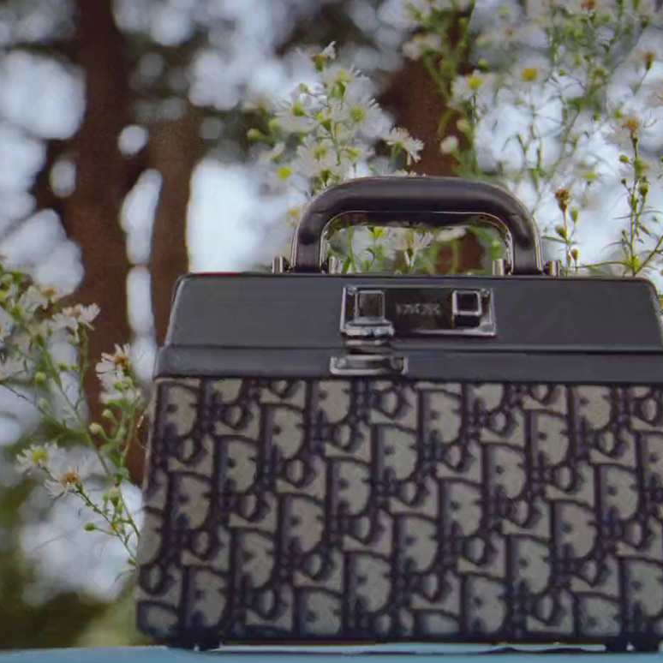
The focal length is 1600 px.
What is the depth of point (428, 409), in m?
0.61
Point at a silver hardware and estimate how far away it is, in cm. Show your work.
Location: (416, 312)
Endpoints: (343, 312), (493, 312)
Size in pixels = 493 - 343 = 150 px
Actual size ~ 5.8 cm
Distance = focal length * actual size / size in pixels = 1600 * 5.8 / 150 = 61.9 cm
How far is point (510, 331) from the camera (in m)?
0.61
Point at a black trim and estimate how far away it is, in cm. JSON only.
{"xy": [427, 367], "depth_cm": 61.0}
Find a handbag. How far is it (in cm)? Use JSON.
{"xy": [416, 449], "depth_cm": 60.2}
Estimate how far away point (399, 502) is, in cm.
59.6
